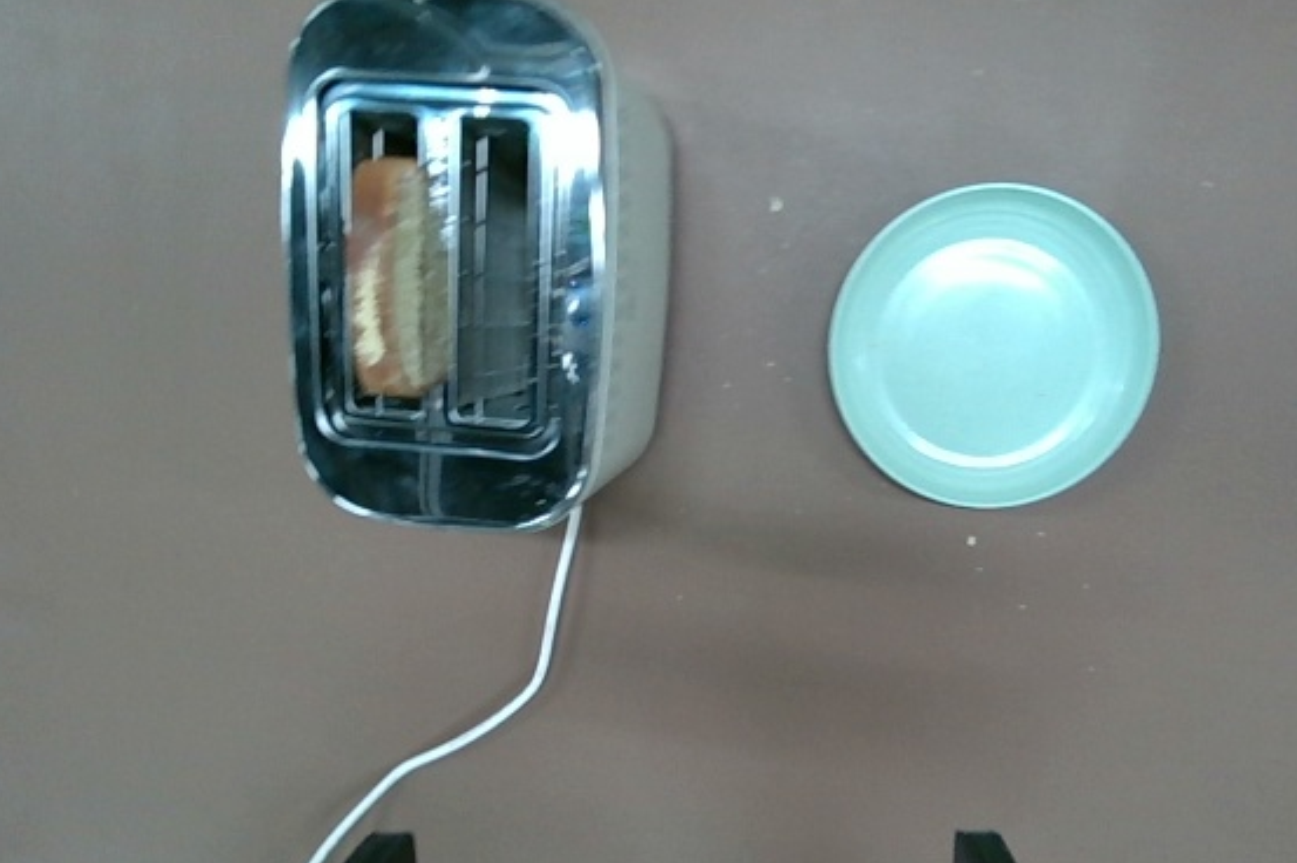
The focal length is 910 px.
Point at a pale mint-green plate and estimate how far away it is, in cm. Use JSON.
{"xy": [997, 327], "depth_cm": 57.2}
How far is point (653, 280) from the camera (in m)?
0.526
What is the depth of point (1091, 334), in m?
0.565
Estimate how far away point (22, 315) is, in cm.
63.2
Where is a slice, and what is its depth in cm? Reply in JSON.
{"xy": [397, 275], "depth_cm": 38.7}
